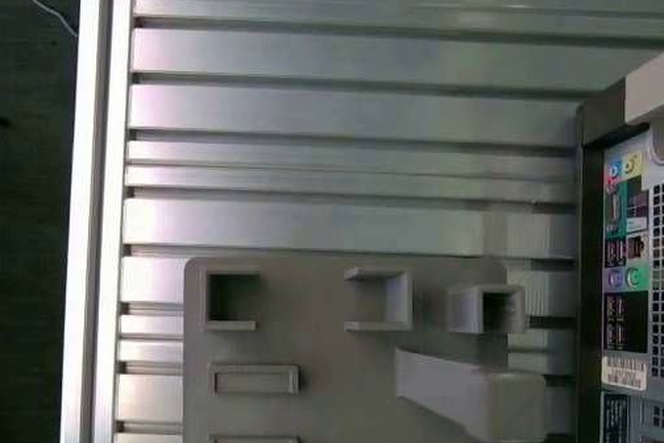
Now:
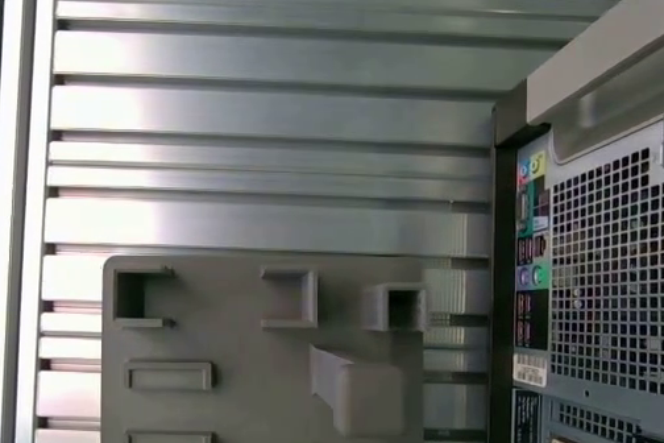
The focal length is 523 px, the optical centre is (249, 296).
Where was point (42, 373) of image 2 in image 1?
[121, 376]
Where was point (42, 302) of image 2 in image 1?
[120, 304]
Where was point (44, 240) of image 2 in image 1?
[122, 241]
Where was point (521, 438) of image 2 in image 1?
[609, 442]
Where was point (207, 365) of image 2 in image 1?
[294, 368]
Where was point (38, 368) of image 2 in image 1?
[117, 371]
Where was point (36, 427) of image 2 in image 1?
[115, 431]
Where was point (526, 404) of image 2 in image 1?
[614, 407]
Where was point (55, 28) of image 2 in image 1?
[133, 26]
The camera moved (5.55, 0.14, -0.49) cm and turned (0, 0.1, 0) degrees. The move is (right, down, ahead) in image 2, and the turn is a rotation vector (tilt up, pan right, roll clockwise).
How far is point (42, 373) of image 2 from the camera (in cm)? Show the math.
Match in image 1: (121, 376)
Lens distortion: small
With the camera's turn undone = (121, 376) rotated by (0, -0.1, 0) degrees = (120, 376)
Parallax in x = 120 - 42 = 78 px
Pixels from centre = 120 - 249 = -129 px
Depth = (focal length * move right - pixels from centre * move ahead) / parallax = (523 * 5.55 - (-129) * (-0.49)) / 78 = (2902.65 - 63.21) / 78 = 2839.44 / 78 = 36.4 cm
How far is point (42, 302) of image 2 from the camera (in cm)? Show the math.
Match in image 1: (120, 304)
Lens distortion: small
With the camera's turn undone = (120, 304) rotated by (0, -0.1, 0) degrees = (119, 304)
Parallax in x = 119 - 42 = 77 px
Pixels from centre = 119 - 249 = -130 px
Depth = (focal length * move right - pixels from centre * move ahead) / parallax = (523 * 5.55 - (-130) * (-0.49)) / 77 = (2902.65 - 63.7) / 77 = 2838.95 / 77 = 36.9 cm
